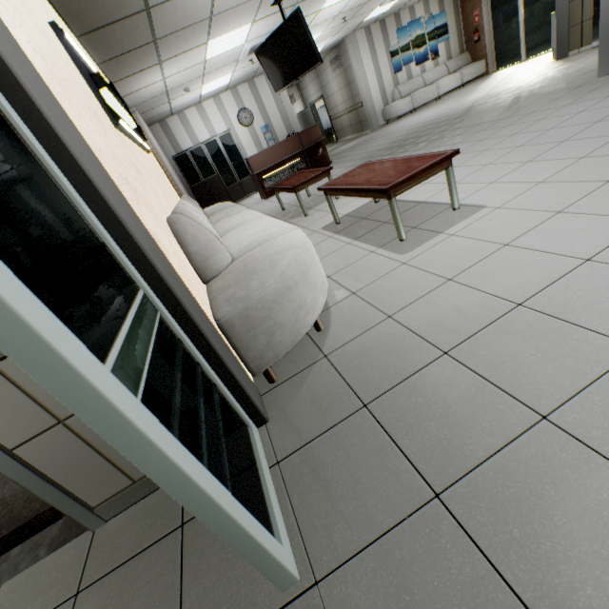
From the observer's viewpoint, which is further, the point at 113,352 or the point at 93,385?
the point at 113,352

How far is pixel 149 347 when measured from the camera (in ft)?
3.16

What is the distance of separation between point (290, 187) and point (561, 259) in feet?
13.1

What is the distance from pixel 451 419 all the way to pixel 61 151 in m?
1.75

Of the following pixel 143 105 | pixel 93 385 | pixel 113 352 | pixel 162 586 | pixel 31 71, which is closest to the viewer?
pixel 93 385

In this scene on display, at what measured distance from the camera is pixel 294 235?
224cm

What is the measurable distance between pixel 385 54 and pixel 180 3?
34.3ft

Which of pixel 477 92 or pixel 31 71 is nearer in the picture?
pixel 31 71

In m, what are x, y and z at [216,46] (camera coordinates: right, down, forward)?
(-1.82, -5.33, 6.29)

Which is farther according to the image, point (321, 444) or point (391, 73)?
point (391, 73)

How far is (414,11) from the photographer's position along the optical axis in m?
11.6

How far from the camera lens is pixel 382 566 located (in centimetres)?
97

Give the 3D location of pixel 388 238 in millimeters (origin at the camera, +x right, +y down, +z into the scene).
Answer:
(848, -666, 3066)

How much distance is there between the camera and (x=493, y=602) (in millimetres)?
817

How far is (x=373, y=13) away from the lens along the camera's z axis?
9.82 metres

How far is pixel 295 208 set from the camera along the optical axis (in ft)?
20.2

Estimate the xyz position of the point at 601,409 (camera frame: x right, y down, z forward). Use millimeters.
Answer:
(1058, 374, 1083)

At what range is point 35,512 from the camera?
1852mm

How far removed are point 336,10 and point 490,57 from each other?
816cm

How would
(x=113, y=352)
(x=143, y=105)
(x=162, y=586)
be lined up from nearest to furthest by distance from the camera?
(x=113, y=352), (x=162, y=586), (x=143, y=105)

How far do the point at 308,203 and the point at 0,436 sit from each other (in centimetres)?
561

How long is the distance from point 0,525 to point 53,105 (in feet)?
7.99

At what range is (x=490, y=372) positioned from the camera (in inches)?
54.4
